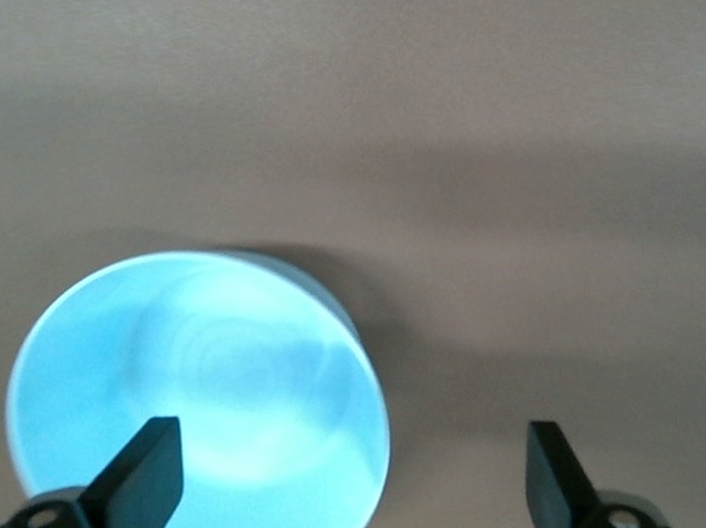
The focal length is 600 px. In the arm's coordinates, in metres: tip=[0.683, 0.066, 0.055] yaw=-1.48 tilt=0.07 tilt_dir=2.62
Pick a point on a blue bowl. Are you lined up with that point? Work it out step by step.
Blue bowl: at (226, 341)
Spot straight below the gripper: (375, 352)
Gap right in the image ≈ -0.055 m
Gap up in the image ≈ 0.005 m
Image right, in the arm's axes = (cos(yaw), sin(yaw)) = (cos(-1.48), sin(-1.48)) = (0.091, -0.996)
Image up, in the arm's axes = (-sin(yaw), cos(yaw)) = (0.996, 0.091)
Move = gap right * image right + gap up * image up = -0.055 * (0.091, -0.996) + 0.005 * (0.996, 0.091) = (0.000, 0.055) m
Target = tip + move = (0.683, 0.066) + (0.000, 0.055) = (0.683, 0.121) m
Distance to move = sqrt(0.000^2 + 0.055^2) = 0.055 m
Lined up (within 0.02 m)? 0.055 >= 0.02, so no
